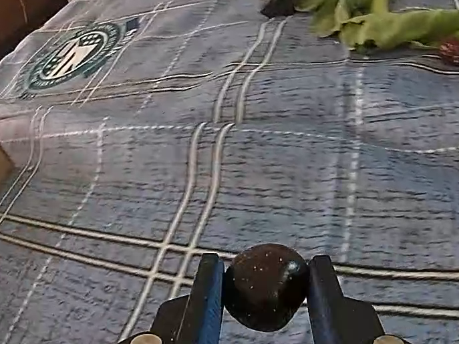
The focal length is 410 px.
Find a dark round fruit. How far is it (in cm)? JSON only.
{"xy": [266, 287], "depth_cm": 11.2}
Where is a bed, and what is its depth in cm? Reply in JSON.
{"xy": [401, 167], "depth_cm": 18.2}
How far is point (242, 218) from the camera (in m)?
0.19
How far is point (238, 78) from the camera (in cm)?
25.9
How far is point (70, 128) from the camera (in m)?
0.26
